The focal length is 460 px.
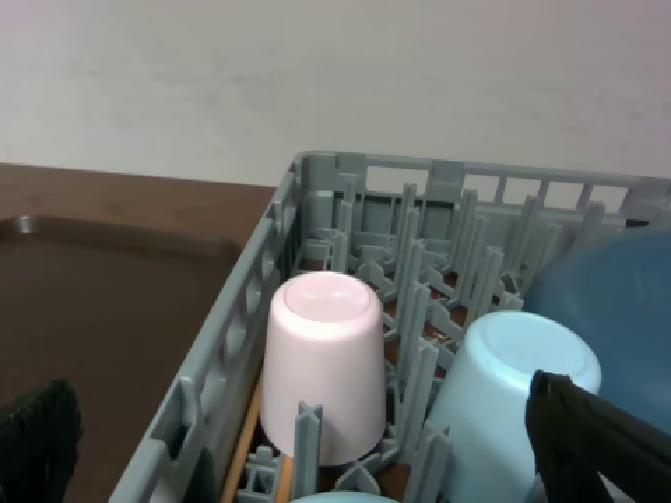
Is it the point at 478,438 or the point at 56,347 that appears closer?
the point at 478,438

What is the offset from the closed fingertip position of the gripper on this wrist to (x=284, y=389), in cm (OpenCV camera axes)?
(-1.7, 3.6, 13.6)

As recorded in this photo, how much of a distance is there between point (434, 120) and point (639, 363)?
0.402 meters

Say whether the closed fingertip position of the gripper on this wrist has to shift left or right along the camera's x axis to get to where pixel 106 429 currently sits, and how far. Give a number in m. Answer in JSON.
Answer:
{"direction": "left", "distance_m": 0.136}

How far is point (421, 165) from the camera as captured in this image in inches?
17.87

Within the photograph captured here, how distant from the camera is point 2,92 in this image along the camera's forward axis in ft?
1.971

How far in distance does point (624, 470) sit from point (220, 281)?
0.386 metres

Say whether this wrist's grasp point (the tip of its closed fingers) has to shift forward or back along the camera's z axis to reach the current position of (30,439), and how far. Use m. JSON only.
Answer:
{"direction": "back", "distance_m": 0.020}

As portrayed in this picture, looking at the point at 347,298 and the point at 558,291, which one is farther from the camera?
the point at 558,291

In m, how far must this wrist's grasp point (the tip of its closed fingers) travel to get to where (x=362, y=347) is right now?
0.129

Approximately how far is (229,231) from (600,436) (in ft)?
1.552

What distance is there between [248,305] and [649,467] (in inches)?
9.75

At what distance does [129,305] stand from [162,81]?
0.337 metres

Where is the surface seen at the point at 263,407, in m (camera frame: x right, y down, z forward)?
(-0.041, 0.088, 0.254)

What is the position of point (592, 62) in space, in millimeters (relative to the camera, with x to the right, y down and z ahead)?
(284, -211, 528)

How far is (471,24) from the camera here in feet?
1.704

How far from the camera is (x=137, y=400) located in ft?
0.970

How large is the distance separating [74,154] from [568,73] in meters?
0.660

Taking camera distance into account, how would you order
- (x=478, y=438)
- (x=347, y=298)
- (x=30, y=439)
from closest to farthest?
(x=30, y=439) < (x=478, y=438) < (x=347, y=298)

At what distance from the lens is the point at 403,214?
0.446 m

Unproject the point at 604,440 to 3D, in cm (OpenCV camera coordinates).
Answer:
(4.1, 2.9, 7.3)

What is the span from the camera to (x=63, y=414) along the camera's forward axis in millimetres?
85

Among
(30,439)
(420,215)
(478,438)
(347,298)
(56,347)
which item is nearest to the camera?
(30,439)

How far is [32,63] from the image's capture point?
57.8 centimetres

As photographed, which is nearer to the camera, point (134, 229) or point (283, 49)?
point (134, 229)

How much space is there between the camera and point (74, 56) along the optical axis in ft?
1.867

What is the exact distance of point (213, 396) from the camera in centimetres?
22.7
